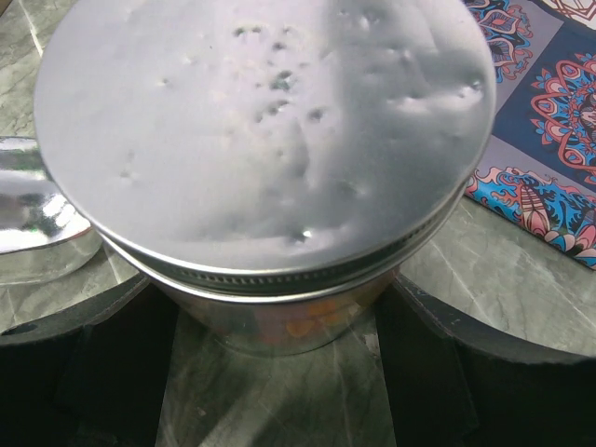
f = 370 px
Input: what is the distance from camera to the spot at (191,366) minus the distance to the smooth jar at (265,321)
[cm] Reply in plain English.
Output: Something like 6.3 cm.
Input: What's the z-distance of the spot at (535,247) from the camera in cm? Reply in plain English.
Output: Roughly 16.2 cm.
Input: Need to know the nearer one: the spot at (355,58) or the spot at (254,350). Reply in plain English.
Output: Closer: the spot at (355,58)
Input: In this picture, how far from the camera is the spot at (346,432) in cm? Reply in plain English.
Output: Its depth is about 13.0 cm.
